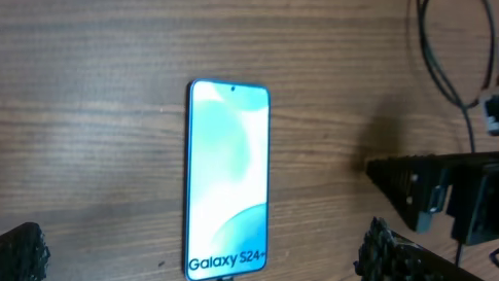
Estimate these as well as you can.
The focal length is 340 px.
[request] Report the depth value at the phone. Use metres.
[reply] 0.275 m.
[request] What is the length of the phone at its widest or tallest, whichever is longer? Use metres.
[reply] 0.157 m.
